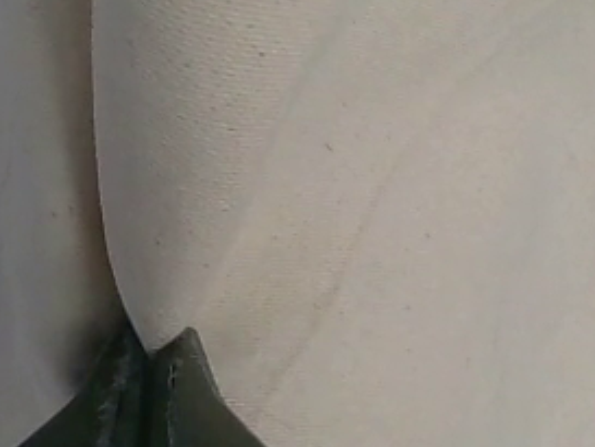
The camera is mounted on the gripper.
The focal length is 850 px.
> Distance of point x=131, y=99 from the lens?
approx. 0.121 m
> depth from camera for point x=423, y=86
approx. 0.178 m
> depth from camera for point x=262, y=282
approx. 0.163 m
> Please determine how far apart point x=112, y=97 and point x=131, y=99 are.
approx. 0.003 m
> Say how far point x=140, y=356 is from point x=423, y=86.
approx. 0.087 m
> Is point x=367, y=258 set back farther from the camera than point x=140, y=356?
yep
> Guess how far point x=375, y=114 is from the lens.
approx. 0.171 m
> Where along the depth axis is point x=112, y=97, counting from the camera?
approx. 0.122 m
